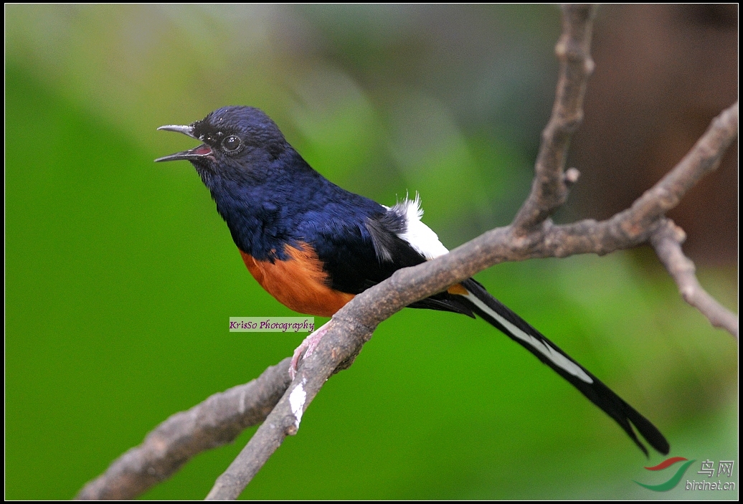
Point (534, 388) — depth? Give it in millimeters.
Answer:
369
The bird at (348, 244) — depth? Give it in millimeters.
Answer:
328
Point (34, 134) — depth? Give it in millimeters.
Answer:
368
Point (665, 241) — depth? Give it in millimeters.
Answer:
230
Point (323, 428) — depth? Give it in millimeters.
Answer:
362
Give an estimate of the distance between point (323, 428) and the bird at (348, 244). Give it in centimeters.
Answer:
8.2
